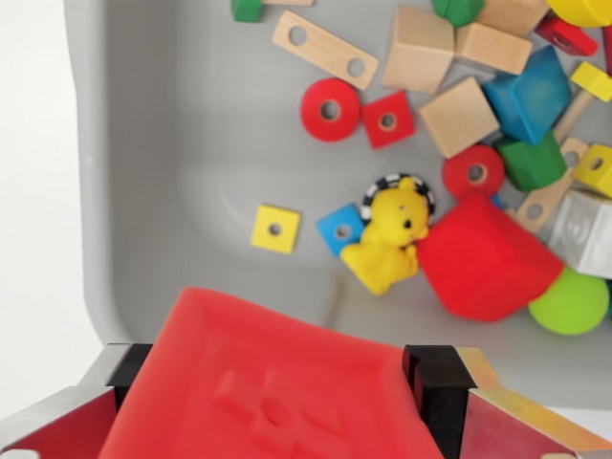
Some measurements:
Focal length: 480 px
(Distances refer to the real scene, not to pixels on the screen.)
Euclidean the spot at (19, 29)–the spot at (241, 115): 18 centimeters.
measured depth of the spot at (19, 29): 38 centimeters.
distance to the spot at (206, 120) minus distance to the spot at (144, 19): 7 centimeters.
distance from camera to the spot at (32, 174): 41 centimeters.
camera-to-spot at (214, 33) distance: 36 centimeters.
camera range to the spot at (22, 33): 38 centimeters.
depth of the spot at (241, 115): 38 centimeters.
